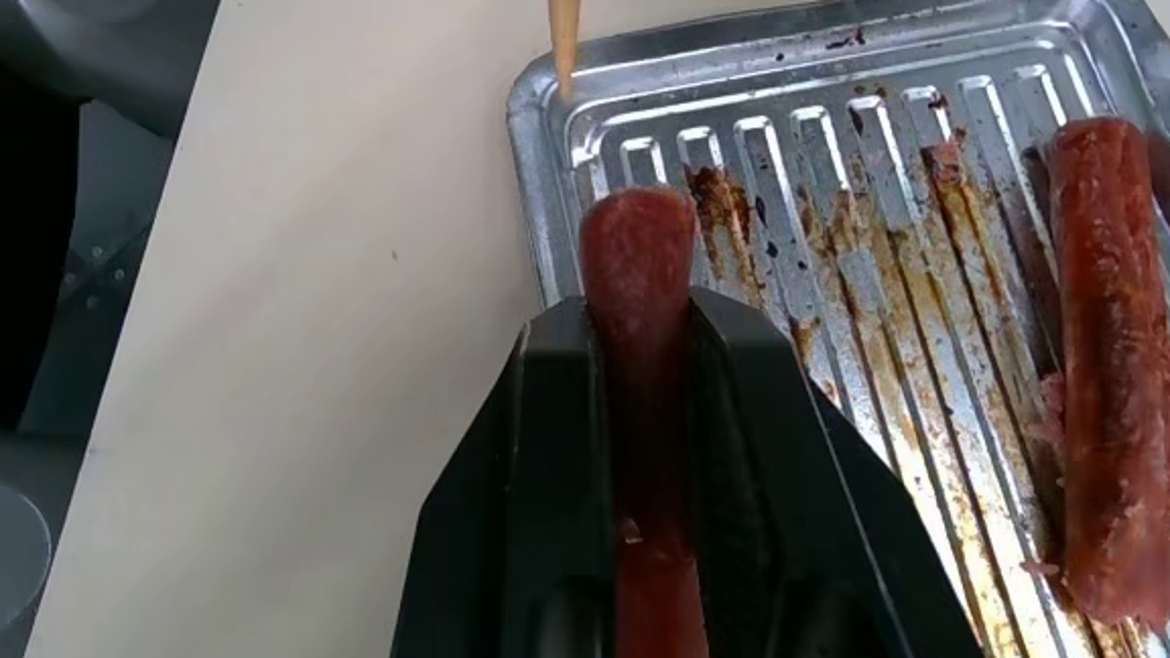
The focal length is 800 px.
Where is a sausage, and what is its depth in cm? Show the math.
Pixel: (1124, 421)
Edges: (1109, 118), (1130, 617)
Size in pixels = sqrt((1130 - 1109)^2 + (617 - 118)^2) = 499 px
True size: about 9.5 cm
Distance from the camera = focal length * true size / size in pixels = 800 * 9.5 / 499 = 15.2 cm
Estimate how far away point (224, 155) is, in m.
0.176
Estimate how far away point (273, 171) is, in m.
0.176
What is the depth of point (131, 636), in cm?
14.4
